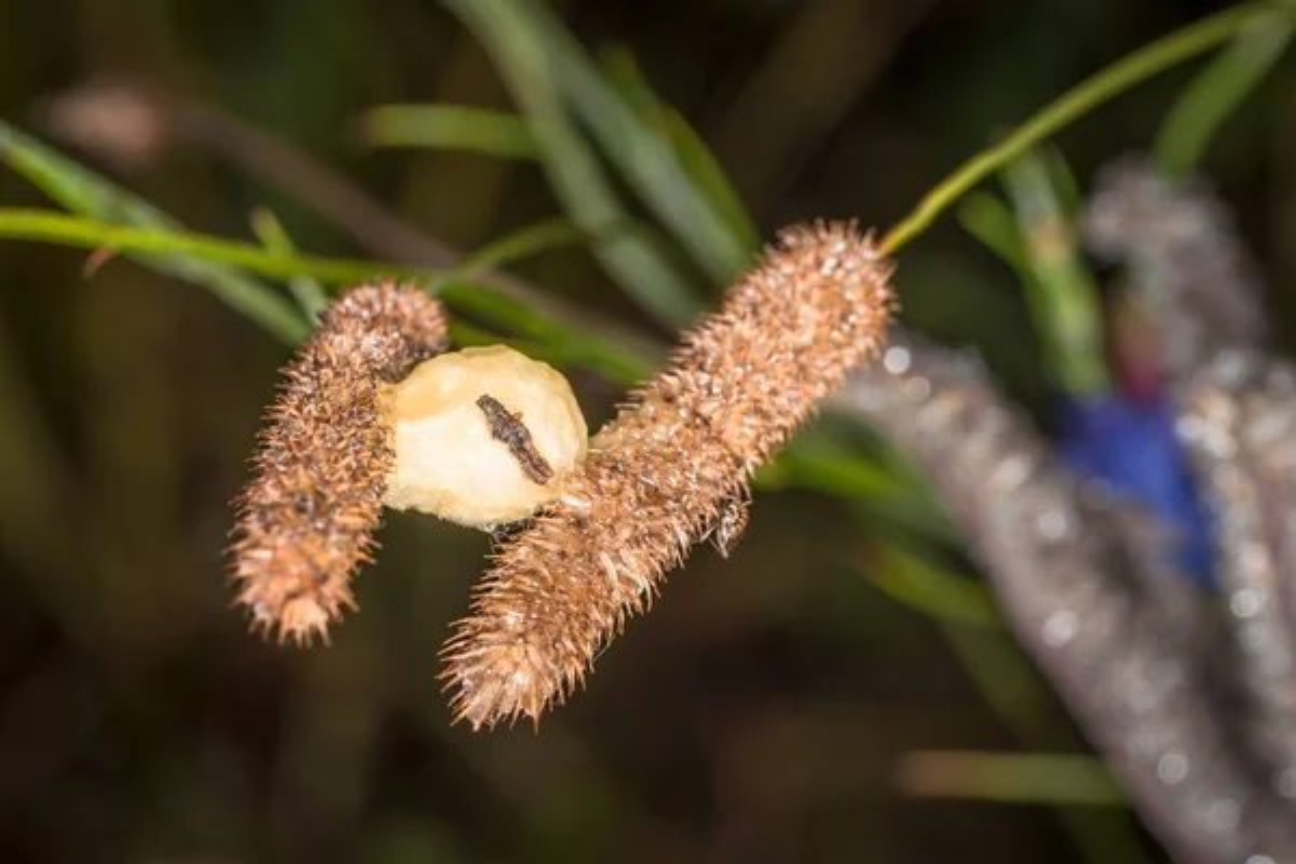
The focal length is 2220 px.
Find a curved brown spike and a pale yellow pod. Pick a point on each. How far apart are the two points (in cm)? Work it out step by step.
Curved brown spike: pixel (325, 461), depth ≈ 8.5 cm
Pale yellow pod: pixel (471, 441), depth ≈ 8.8 cm
Gap across the image ≈ 0.5 cm
Depth gap = 8.8 - 8.5 = 0.3 cm
Total distance = √(gap across the image² + depth gap²) = √(0.5² + 0.3²) = 0.6 cm
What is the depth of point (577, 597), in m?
0.08
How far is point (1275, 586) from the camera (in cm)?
12.4
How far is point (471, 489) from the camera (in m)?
0.09
